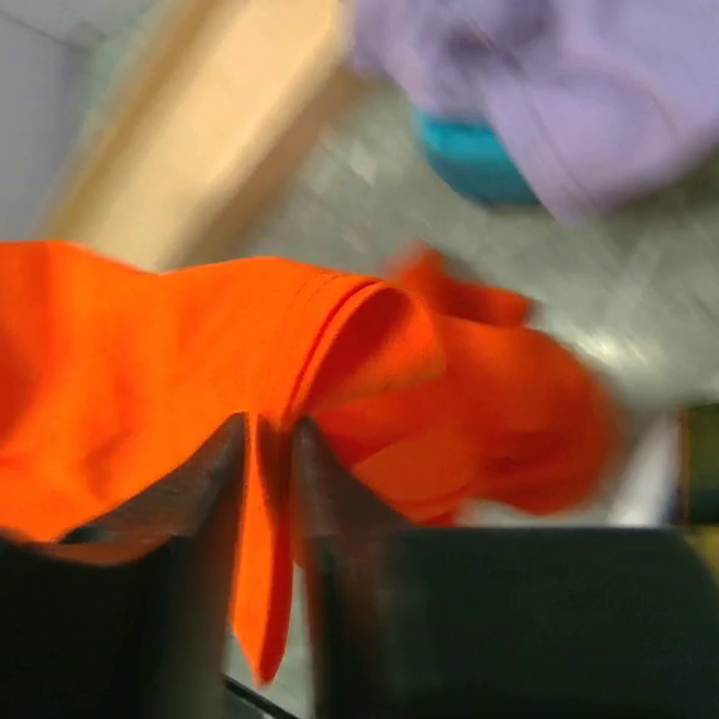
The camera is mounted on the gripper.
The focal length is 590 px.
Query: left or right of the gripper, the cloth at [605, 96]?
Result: From what I can see, right.
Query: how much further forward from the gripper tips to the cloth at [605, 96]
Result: 182 mm.
